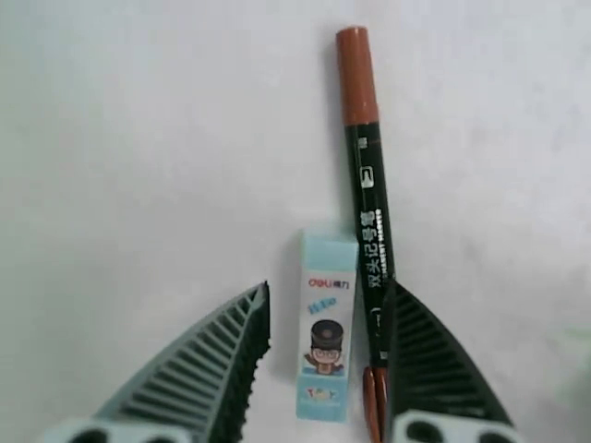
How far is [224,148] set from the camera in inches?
5.19

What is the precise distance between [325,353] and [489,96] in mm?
92

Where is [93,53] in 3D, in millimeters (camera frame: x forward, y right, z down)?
(128, -62, -52)

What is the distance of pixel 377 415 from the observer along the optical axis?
0.459 ft

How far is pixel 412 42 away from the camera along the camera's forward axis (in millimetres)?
122

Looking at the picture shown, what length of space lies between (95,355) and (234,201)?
0.252ft

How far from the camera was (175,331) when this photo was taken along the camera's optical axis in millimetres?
147

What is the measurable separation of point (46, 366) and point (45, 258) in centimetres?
4.2

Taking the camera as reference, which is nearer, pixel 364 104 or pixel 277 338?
pixel 364 104

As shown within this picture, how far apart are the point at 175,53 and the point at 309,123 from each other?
46 millimetres

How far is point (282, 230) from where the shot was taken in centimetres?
13.7

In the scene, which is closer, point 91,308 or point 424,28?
point 424,28

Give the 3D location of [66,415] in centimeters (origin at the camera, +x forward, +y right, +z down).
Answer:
(15.7, -8.6, 7.2)

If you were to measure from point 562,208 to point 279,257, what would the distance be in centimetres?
9.0

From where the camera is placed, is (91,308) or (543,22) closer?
(543,22)

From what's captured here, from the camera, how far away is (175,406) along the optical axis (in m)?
0.081

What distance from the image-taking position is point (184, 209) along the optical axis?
0.137 m

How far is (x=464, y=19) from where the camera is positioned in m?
0.120

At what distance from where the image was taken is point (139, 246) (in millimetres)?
141

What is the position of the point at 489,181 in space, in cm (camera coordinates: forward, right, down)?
(12.9, 6.0, -1.3)

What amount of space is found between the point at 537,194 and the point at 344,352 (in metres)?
0.077
